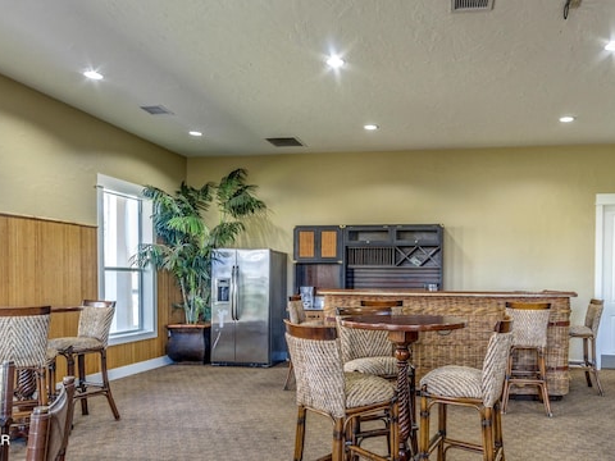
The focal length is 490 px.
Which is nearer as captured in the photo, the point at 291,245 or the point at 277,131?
the point at 277,131

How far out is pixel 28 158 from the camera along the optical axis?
4.97 m

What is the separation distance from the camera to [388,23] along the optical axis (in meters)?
3.37

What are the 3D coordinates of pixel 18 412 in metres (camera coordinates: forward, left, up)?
(3.66, 2.05, -1.30)

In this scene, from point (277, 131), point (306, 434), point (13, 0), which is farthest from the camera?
point (277, 131)

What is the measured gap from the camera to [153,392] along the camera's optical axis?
211 inches

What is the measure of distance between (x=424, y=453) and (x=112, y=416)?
300cm

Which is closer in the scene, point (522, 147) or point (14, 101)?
point (14, 101)

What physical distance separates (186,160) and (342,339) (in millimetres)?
5223

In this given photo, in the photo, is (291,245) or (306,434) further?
(291,245)

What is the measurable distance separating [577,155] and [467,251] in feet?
6.66

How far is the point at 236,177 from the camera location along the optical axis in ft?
24.7

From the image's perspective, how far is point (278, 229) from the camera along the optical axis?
7656 mm

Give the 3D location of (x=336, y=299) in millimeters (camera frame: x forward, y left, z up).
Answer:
(5163, -308, -722)

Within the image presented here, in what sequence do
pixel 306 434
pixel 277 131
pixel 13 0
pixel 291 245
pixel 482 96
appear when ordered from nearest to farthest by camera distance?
1. pixel 13 0
2. pixel 306 434
3. pixel 482 96
4. pixel 277 131
5. pixel 291 245

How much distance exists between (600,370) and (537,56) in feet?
15.1

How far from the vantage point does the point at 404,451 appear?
2751mm

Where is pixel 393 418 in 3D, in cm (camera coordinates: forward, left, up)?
(267, -48, -103)

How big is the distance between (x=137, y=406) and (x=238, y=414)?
103cm

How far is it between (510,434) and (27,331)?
3.65 meters

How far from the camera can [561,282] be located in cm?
664

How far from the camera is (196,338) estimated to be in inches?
273

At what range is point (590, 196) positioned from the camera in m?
6.59
